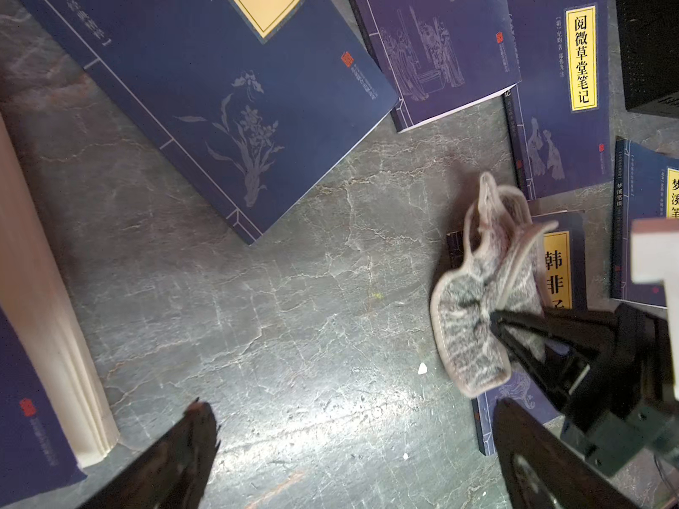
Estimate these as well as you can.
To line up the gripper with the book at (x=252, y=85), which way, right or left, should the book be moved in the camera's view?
right
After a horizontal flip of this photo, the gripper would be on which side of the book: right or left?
left
